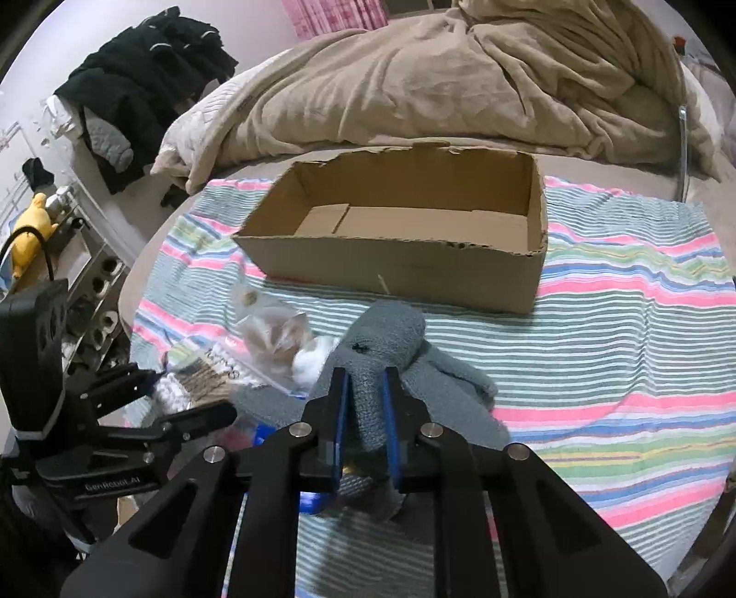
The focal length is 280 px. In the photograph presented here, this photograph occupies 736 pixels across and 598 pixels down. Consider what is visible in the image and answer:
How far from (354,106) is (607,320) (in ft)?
1.587

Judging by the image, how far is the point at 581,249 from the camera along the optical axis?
18.7cm

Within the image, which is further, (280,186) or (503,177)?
(280,186)

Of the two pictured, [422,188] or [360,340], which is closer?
[360,340]

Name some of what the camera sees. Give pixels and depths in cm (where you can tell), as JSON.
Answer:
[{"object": "cardboard box", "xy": [396, 262], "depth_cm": 18.2}, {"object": "striped towel", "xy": [620, 349]}]

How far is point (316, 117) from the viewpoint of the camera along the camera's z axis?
17.86 inches

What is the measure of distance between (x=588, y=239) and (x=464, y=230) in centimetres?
12.9

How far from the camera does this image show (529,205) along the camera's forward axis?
21.0 centimetres

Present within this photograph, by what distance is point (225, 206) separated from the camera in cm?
41.4

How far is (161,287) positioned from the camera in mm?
348

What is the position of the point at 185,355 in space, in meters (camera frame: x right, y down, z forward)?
(-0.177, 0.054, 0.239)

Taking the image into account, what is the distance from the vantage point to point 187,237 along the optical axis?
1.284 feet

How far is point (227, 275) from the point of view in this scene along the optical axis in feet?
0.969

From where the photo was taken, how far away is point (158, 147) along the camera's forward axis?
2.906 feet

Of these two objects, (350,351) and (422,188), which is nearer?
(350,351)

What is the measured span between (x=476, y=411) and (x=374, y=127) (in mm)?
486

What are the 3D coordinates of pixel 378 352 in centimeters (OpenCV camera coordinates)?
(0.7, 2.4, 13.2)

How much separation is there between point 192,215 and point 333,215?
286 millimetres
